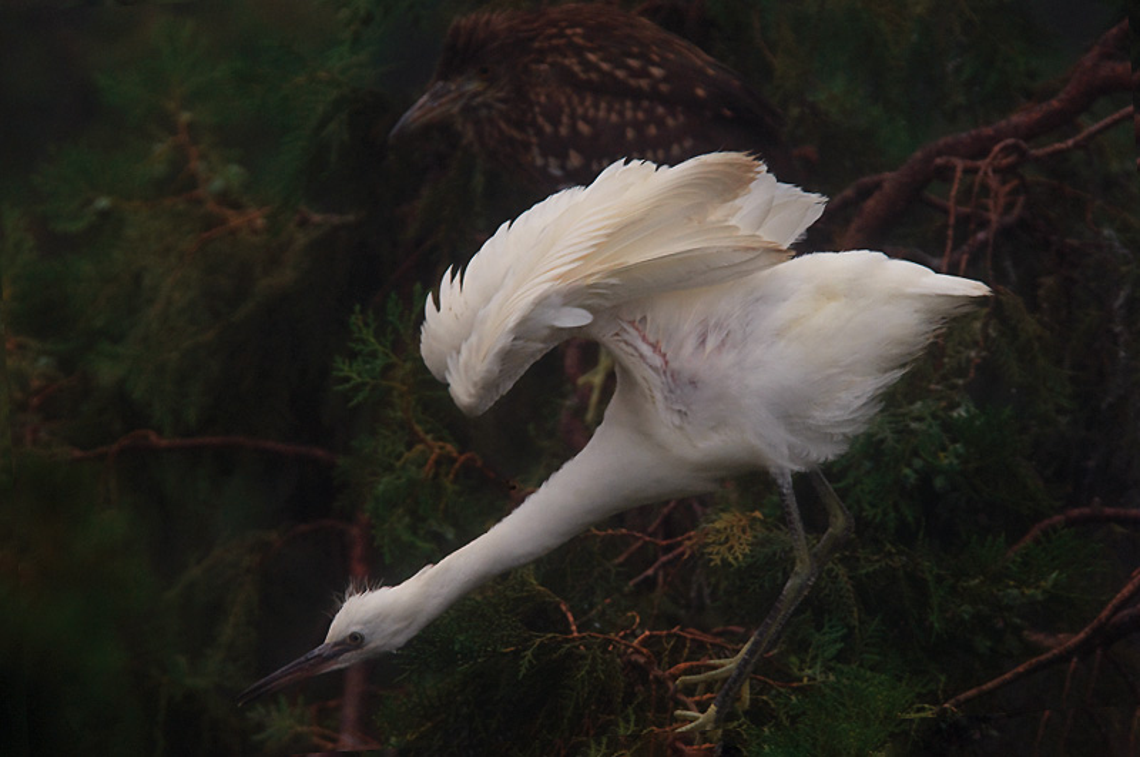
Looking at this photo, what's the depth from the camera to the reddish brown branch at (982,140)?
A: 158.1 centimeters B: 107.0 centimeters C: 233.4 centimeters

B: 107.0 centimeters

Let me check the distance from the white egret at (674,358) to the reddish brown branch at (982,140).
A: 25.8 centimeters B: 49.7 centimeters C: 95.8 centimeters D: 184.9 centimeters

A: 25.8 centimeters

